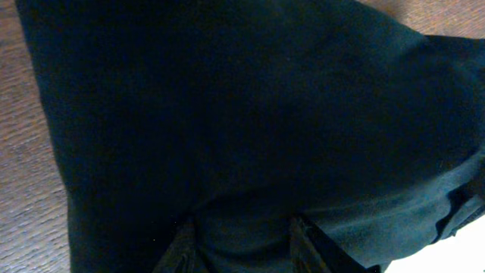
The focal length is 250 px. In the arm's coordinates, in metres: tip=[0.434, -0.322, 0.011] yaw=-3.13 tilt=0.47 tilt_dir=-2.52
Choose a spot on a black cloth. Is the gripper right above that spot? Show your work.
Black cloth: at (242, 114)
Going straight down, the gripper lands at: (231, 211)
Error right in the image ≈ 0.007 m
Error up in the image ≈ 0.041 m
Image right, in the arm's axes = (cos(yaw), sin(yaw)) = (cos(-3.13), sin(-3.13)) = (-1.000, -0.012)
Image up, in the arm's axes = (-sin(yaw), cos(yaw)) = (0.012, -1.000)
Move = error right * image right + error up * image up = 0.007 * (-1.000, -0.012) + 0.041 * (0.012, -1.000) = (-0.007, -0.041) m
Target = tip + move = (0.434, -0.322) + (-0.007, -0.041) = (0.427, -0.363) m
Distance to move = sqrt((-0.007)^2 + (-0.041)^2) = 0.042 m
Lined up (within 0.02 m)? 0.042 >= 0.02, so no
